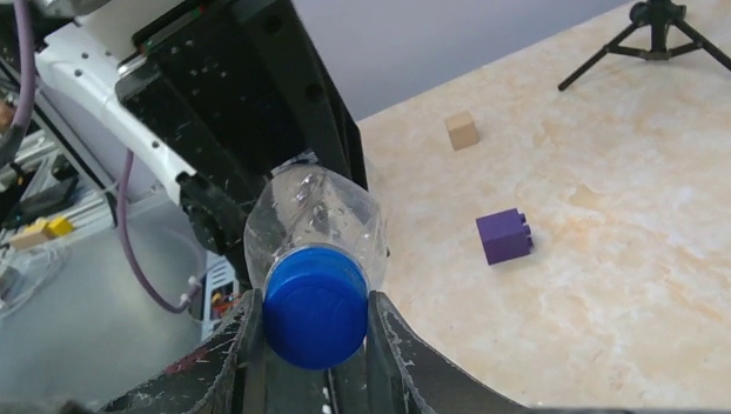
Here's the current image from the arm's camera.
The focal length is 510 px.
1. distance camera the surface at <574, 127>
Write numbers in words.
fifty-eight centimetres
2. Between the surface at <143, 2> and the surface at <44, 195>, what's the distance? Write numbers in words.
ninety-five centimetres
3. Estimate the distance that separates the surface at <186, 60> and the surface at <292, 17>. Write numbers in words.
five centimetres
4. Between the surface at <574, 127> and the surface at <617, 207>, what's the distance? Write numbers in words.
fourteen centimetres
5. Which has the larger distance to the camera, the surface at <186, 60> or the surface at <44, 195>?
the surface at <44, 195>
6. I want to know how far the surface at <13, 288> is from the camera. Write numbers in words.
seventy-four centimetres
